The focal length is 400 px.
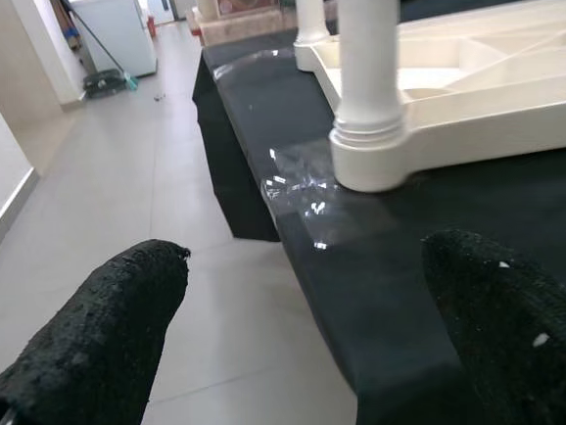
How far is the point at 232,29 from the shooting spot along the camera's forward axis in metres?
1.09

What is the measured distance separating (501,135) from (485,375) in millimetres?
228

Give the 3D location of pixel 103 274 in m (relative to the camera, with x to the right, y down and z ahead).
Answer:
(-0.034, 0.012, 0.074)

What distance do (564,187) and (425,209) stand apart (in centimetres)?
8.2

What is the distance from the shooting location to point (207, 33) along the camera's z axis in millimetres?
1078

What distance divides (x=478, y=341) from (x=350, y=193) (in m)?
0.20

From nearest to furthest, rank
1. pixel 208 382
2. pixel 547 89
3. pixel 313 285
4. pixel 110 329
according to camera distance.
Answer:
pixel 110 329, pixel 313 285, pixel 547 89, pixel 208 382

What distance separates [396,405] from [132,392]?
11.7cm

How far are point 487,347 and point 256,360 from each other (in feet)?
3.06

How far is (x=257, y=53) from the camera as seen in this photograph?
0.64 m

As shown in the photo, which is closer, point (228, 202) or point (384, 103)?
point (384, 103)

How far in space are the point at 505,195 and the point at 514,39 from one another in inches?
9.83

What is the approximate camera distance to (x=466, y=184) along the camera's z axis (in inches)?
10.45

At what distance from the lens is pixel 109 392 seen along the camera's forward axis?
0.207ft

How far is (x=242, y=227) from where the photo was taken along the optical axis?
101.1cm

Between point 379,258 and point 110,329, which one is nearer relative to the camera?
point 110,329

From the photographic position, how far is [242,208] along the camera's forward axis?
0.95 metres

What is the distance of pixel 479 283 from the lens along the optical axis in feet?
0.26

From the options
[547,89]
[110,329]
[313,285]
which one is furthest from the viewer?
[547,89]

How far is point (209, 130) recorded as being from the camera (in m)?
0.84

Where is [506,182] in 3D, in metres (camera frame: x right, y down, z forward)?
(0.143, -0.019, 0.260)

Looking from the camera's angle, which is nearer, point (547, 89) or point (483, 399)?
point (483, 399)

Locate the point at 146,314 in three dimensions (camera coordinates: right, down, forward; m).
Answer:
(-0.027, 0.020, 0.078)
